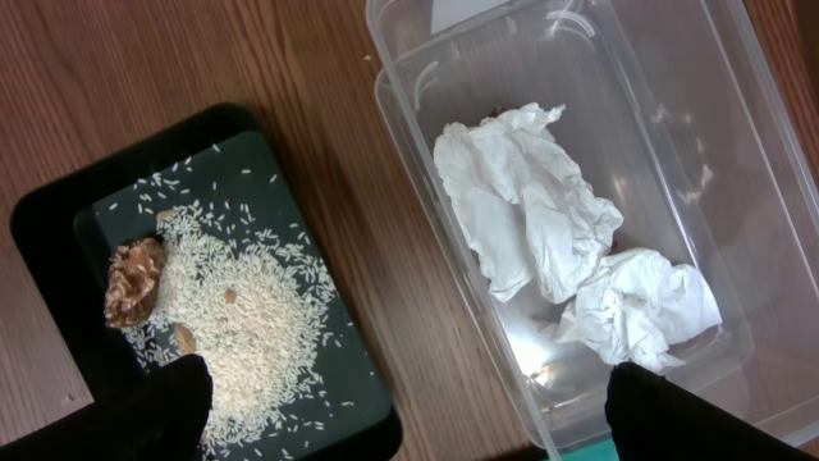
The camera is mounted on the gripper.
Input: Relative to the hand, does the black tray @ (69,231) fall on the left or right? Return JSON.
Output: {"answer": "left"}
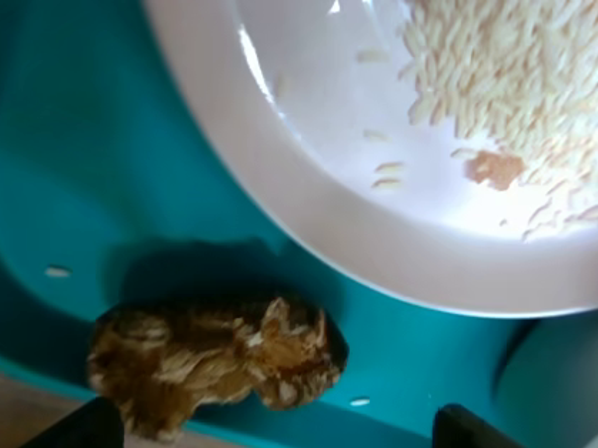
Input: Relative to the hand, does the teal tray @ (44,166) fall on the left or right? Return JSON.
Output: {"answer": "left"}
